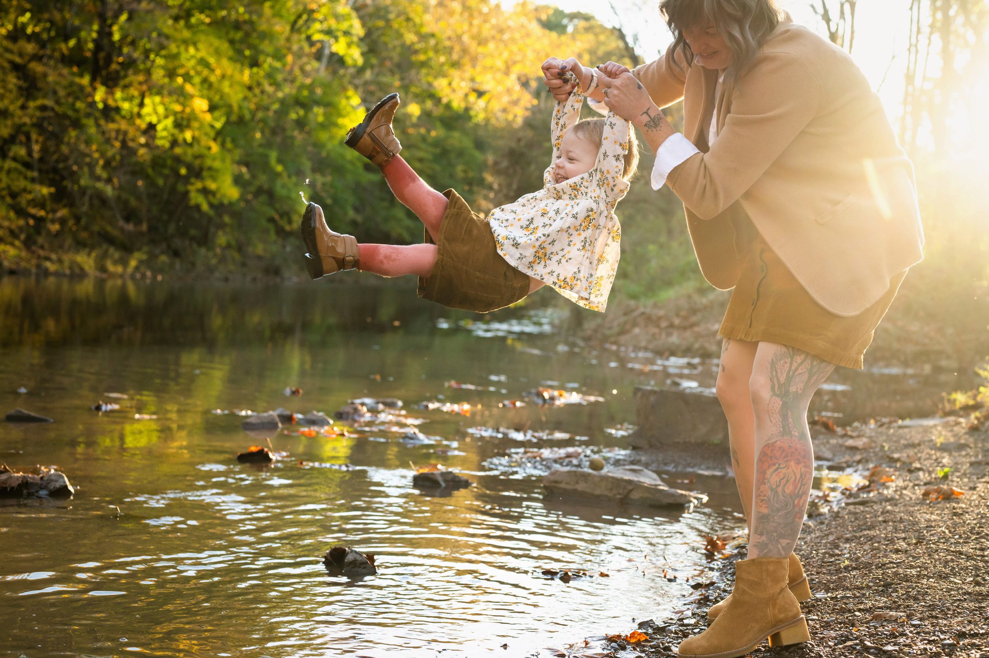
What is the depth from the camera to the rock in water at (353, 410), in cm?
855.5
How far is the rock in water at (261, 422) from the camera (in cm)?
759.0
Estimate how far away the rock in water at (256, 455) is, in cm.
629.7
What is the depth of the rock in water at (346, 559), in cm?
410.5
